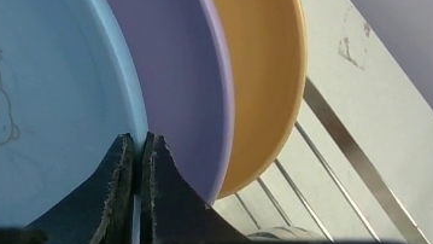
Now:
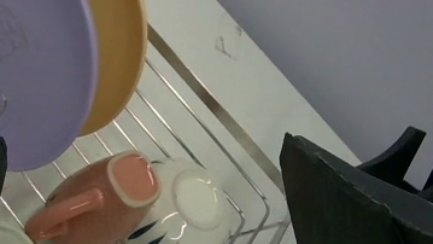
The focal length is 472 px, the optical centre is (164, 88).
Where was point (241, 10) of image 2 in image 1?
[371, 2]
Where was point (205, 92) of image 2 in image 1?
[351, 144]
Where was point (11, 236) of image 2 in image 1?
out of view
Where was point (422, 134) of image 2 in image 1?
out of view
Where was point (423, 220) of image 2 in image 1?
on the gripper
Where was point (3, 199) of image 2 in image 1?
out of view
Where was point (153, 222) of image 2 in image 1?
out of view
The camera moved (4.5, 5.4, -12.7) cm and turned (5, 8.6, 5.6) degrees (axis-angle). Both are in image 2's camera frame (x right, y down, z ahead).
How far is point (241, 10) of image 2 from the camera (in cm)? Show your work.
In image 1: (371, 2)
Lens distortion: small
Without the rotation = (371, 2) rotated by (-5, -8.6, -5.6) degrees = (283, 32)
Shift in x = 283 - 241 = 42 px
Pixels from centre = 283 - 164 = 119 px
Depth = (focal length · move right - pixels from centre · move ahead) / shift = (472 · 4.5 - 119 · (-12.7)) / 42 = (2124 - (-1511.3)) / 42 = 3635.3 / 42 = 86.6 cm
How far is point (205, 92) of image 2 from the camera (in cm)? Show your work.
In image 1: (351, 144)
Lens distortion: small
Without the rotation = (351, 144) rotated by (-5, -8.6, -5.6) degrees = (281, 168)
Shift in x = 281 - 205 = 76 px
Pixels from centre = 281 - 164 = 117 px
Depth = (focal length · move right - pixels from centre · move ahead) / shift = (472 · 4.5 - 117 · (-12.7)) / 76 = (2124 - (-1485.9)) / 76 = 3609.9 / 76 = 47.5 cm
